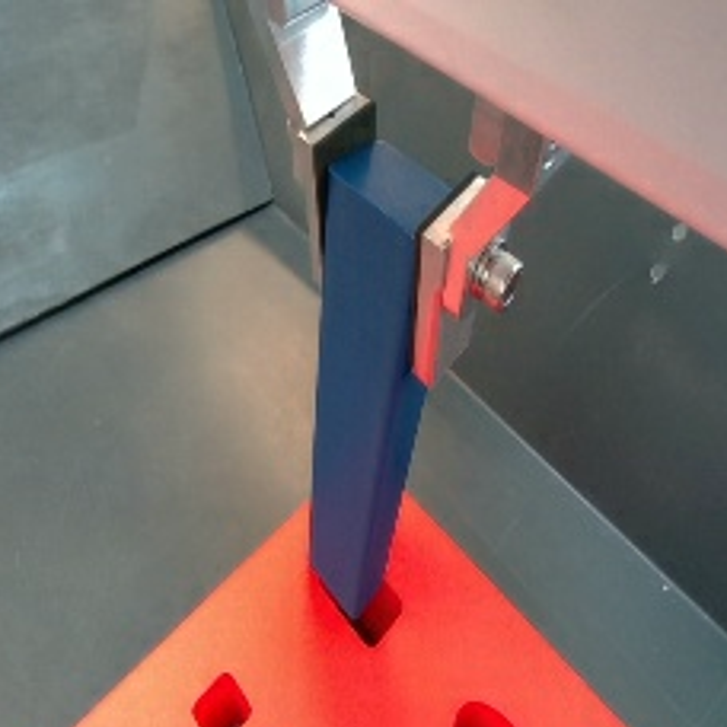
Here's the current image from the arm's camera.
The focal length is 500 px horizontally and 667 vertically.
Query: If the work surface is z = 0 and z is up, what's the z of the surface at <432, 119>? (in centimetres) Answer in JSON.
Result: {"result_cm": 10.9}
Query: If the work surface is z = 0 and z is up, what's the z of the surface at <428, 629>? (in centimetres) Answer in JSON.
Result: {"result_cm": 4.9}
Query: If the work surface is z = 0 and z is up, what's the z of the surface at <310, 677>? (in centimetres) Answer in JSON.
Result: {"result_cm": 4.9}
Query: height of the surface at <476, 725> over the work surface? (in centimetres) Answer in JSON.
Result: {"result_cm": 3.6}
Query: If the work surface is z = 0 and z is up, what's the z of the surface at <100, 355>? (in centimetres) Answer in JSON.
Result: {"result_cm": 0.0}
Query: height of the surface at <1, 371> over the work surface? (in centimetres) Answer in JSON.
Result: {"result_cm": 0.0}
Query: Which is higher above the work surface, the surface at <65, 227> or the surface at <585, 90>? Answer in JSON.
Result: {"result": "surface at <585, 90>"}
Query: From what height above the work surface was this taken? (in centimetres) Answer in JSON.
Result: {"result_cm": 26.1}
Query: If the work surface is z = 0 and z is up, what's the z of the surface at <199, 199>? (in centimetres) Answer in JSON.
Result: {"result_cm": 2.0}
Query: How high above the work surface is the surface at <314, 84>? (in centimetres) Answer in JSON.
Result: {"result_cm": 21.1}
